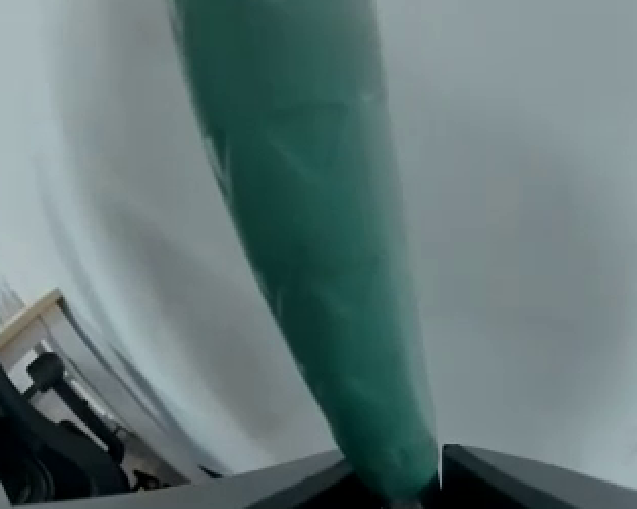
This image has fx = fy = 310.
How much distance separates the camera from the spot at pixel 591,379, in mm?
It's 162 mm away.

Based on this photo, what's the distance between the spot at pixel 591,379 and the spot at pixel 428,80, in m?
Roughly 0.242 m.

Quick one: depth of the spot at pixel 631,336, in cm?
It's about 13.4 cm away.

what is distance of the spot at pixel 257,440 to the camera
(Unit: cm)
I'd estimate 51.4 cm.

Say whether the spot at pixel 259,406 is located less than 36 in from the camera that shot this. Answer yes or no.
Yes.

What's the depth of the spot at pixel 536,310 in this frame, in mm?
166 mm from the camera.

